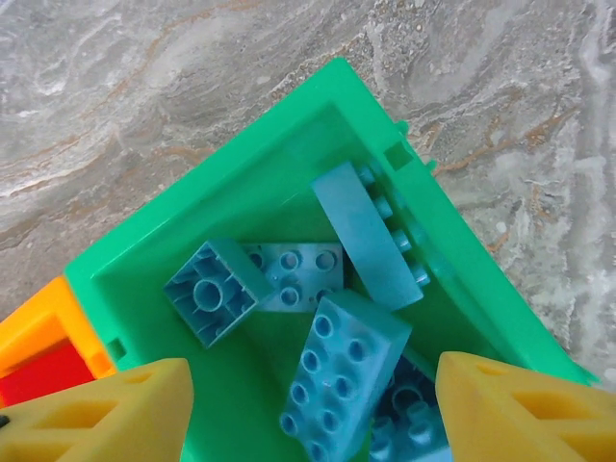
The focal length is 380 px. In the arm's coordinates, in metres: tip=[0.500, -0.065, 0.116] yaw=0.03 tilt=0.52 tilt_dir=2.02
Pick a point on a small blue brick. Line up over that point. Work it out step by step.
Small blue brick: pixel (356, 342)
Spot straight below the gripper: (340, 332)
Gap right in the picture: about 0.006 m
Gap up in the picture: about -0.003 m
Picture right, in the arm's axes = (cos(yaw), sin(yaw)) = (cos(0.03), sin(0.03)) = (1.000, 0.030)
Picture up, in the arm's axes = (-sin(yaw), cos(yaw)) = (-0.030, 1.000)
Move = gap right * picture right + gap up * picture up = 0.006 * (1.000, 0.030) + (-0.003) * (-0.030, 1.000) = (0.006, -0.003) m
New position = tip + move = (0.500, -0.065) + (0.006, -0.003) = (0.506, -0.068) m
Distance to move = sqrt(0.006^2 + (-0.003)^2) = 0.007 m
Lined up to begin with (within 0.02 m)? 0.007 < 0.02, so yes
